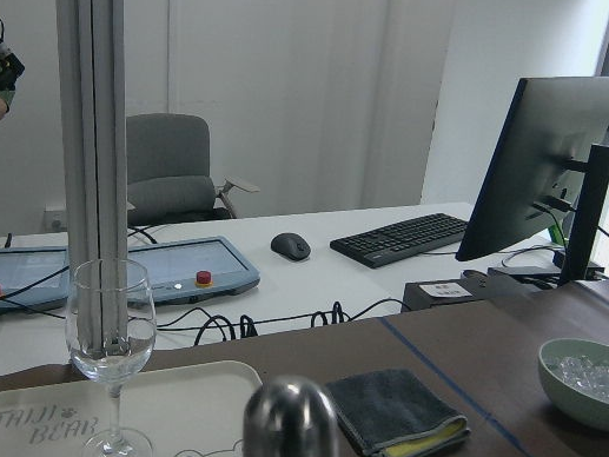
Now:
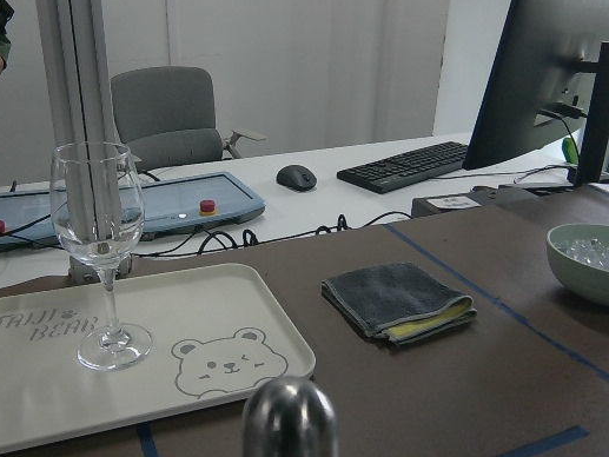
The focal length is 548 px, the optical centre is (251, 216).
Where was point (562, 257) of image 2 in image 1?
[554, 380]
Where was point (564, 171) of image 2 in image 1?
[550, 253]
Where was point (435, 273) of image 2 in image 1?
[429, 380]
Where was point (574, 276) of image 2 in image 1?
[564, 398]
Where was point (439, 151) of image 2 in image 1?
[430, 224]
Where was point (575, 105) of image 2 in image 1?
[563, 198]
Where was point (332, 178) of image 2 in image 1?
[326, 247]
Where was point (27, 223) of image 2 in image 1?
[23, 286]
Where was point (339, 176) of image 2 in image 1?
[332, 245]
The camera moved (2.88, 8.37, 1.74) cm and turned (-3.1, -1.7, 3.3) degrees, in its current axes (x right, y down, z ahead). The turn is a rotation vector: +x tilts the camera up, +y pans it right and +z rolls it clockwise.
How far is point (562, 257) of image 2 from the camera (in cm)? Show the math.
Same point in image 1: (554, 380)
Lens distortion: small
Corrected for the turn = (554, 380) rotated by (3.1, 1.7, -3.3) degrees = (579, 333)
Disparity in y = 333 − 257 = 76 px
Pixels from centre = 333 − 216 = 117 px
Depth = (focal length × move down − pixels from centre × move ahead) ÷ disparity = (548 × 8.37 − 117 × 1.74) ÷ 76 = (4586.76 − 203.58) ÷ 76 = 4383.18 ÷ 76 = 57.7 cm
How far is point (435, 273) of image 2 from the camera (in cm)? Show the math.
Same point in image 1: (429, 380)
Lens distortion: small
Corrected for the turn = (429, 380) rotated by (3.1, 1.7, -3.3) degrees = (453, 339)
Disparity in y = 339 − 273 = 66 px
Pixels from centre = 339 − 216 = 123 px
Depth = (focal length × move down − pixels from centre × move ahead) ÷ disparity = (548 × 8.37 − 123 × 1.74) ÷ 66 = (4586.76 − 214.02) ÷ 66 = 4372.74 ÷ 66 = 66.3 cm
